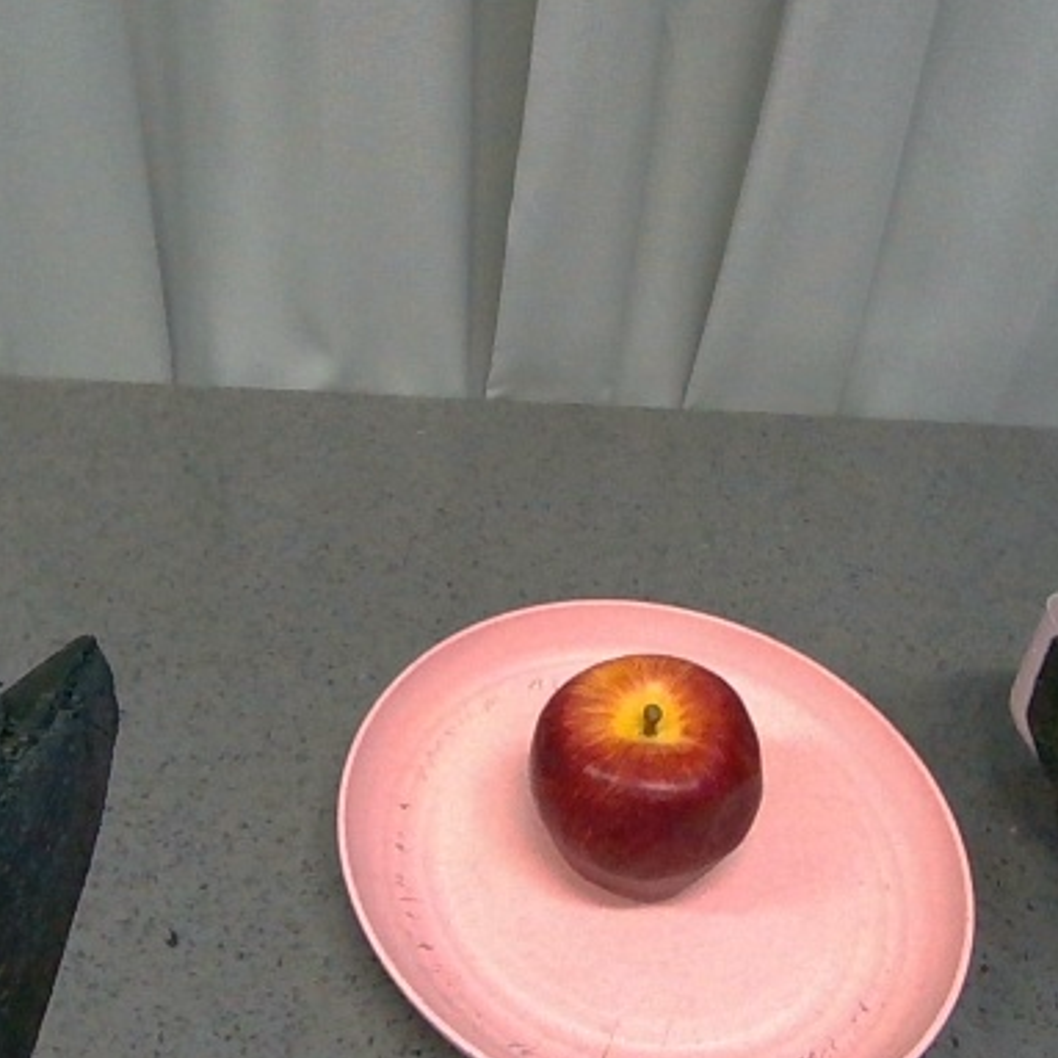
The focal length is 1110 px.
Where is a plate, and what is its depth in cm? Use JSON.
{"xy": [849, 926], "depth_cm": 38.8}
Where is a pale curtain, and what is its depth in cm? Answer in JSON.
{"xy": [462, 70], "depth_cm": 59.7}
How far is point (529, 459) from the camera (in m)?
0.65
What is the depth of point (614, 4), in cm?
56.8
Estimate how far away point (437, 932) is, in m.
0.38
